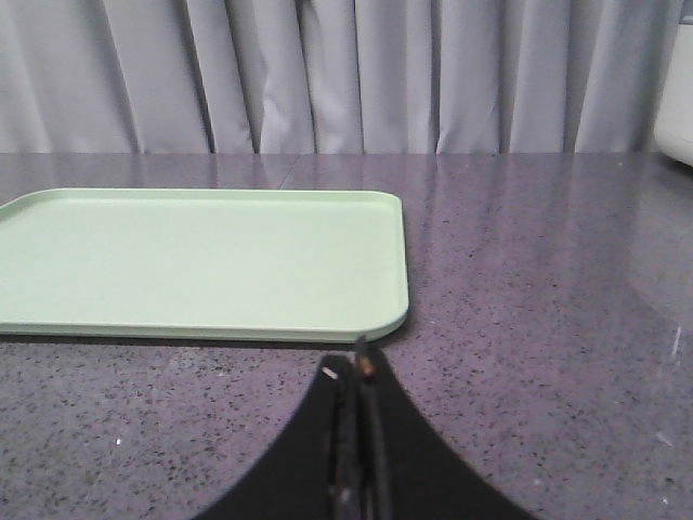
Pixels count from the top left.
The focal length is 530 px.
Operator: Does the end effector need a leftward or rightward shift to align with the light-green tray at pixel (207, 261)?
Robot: left
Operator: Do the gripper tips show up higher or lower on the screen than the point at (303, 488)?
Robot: higher
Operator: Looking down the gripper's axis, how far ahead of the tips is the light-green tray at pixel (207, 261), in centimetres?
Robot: 27.8
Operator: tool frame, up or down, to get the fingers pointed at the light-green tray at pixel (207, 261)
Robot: down
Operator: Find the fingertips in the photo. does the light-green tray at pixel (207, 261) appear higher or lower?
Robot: higher
